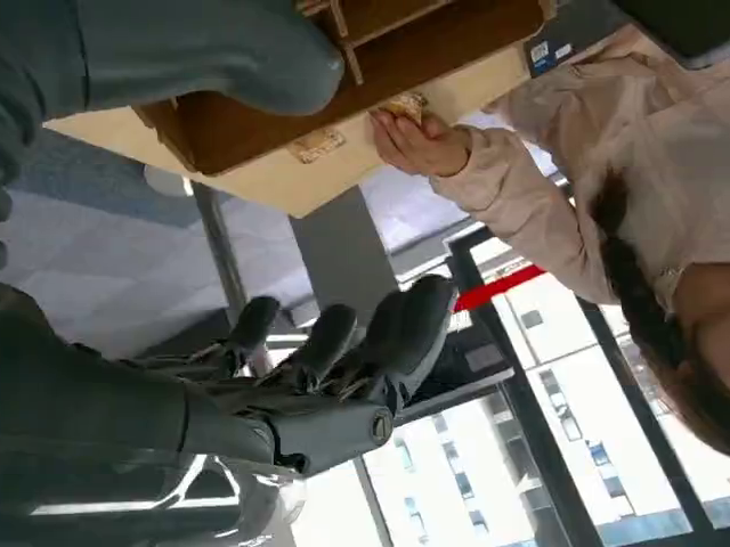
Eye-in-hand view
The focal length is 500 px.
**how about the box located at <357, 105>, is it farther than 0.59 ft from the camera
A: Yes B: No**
A: Yes

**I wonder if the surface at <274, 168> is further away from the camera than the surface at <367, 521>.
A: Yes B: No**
B: No

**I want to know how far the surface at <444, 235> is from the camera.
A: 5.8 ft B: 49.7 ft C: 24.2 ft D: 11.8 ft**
D: 11.8 ft

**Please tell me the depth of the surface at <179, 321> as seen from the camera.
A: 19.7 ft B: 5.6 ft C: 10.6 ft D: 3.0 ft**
C: 10.6 ft

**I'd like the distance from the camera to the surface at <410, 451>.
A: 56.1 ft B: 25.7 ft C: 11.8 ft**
C: 11.8 ft

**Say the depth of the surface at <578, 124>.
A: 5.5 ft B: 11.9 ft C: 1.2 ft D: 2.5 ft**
D: 2.5 ft

